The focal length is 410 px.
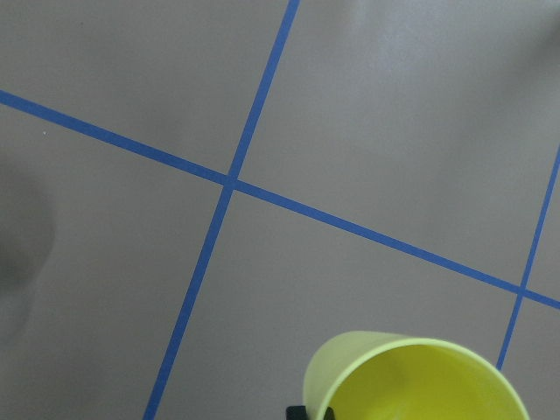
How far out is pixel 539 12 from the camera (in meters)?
0.502

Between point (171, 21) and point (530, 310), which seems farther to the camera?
point (530, 310)

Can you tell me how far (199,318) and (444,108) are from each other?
1.145 feet

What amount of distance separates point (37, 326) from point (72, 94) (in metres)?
0.196

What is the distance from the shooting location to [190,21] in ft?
1.200

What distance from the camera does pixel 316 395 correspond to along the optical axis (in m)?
0.175

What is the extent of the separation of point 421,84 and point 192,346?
1.196ft

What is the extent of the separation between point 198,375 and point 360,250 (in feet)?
0.675

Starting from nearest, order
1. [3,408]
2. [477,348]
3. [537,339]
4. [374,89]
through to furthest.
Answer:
1. [3,408]
2. [374,89]
3. [477,348]
4. [537,339]

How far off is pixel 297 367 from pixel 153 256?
0.185 meters

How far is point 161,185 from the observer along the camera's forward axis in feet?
1.198

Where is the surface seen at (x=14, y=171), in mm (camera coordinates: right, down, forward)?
(-215, -33, 328)

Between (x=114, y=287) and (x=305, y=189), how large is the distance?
0.201 meters

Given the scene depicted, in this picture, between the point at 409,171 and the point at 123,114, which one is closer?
the point at 123,114

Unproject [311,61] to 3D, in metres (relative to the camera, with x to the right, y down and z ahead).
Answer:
(0.031, -0.150, 0.406)

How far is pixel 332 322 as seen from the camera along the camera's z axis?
42.9cm

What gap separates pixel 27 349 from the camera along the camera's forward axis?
13.25 inches

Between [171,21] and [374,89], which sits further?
[374,89]

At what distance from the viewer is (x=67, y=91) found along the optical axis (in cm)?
33.7

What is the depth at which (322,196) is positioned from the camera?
0.417 metres

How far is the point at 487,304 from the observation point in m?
0.496

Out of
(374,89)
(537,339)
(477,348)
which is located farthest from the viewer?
(537,339)

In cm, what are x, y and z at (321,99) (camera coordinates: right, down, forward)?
(4.2, -11.4, 41.2)
